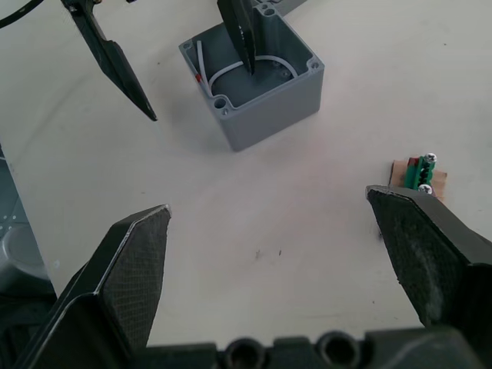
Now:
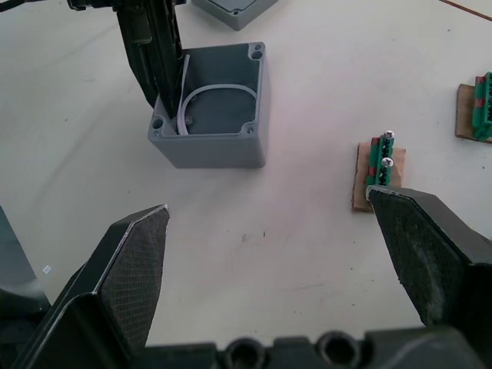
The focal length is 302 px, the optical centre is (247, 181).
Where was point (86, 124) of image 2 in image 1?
[106, 115]
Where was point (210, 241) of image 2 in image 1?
[222, 254]
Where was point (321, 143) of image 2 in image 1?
[351, 157]
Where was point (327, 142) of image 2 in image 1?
[357, 157]
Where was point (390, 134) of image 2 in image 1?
[431, 157]
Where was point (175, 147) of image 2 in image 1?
moved
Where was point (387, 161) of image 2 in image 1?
[425, 189]
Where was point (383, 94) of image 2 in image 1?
[427, 106]
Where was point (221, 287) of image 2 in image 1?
[229, 305]
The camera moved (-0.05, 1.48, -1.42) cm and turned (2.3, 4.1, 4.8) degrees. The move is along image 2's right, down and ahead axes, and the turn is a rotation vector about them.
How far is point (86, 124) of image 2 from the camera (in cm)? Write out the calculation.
In image 1: (106, 115)
Lens distortion: small
With the camera's turn undone = (106, 115) rotated by (-2.3, -4.1, -4.8) degrees = (75, 139)
Parallax in y = 139 − 124 = 15 px
Pixels from centre = 139 − 181 = -42 px
Depth = (focal length × move down − pixels from centre × move ahead) ÷ parallax = (302 × 1.48 − (-42) × (-1.42)) ÷ 15 = (446.96 − 59.64) ÷ 15 = 387.32 ÷ 15 = 25.8 cm
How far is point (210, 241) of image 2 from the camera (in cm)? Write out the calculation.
In image 1: (222, 254)
Lens distortion: small
With the camera's turn undone = (222, 254) rotated by (-2.3, -4.1, -4.8) degrees = (207, 270)
Parallax in y = 270 − 241 = 29 px
Pixels from centre = 270 − 181 = 89 px
Depth = (focal length × move down − pixels from centre × move ahead) ÷ parallax = (302 × 1.48 − 89 × (-1.42)) ÷ 29 = (446.96 − (-126.38)) ÷ 29 = 573.34 ÷ 29 = 19.8 cm
